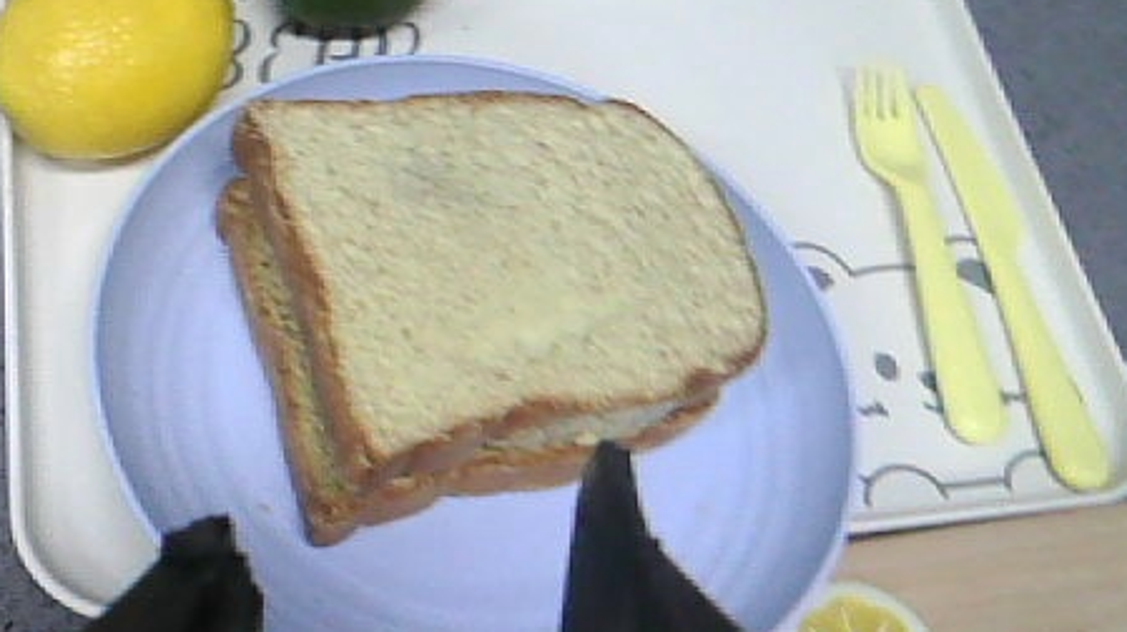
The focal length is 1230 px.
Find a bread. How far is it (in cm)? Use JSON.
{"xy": [493, 284], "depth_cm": 32.3}
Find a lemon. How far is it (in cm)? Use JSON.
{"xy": [109, 53], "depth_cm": 34.7}
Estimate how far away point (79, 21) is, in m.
0.35
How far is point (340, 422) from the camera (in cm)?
29.3
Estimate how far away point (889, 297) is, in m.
0.44
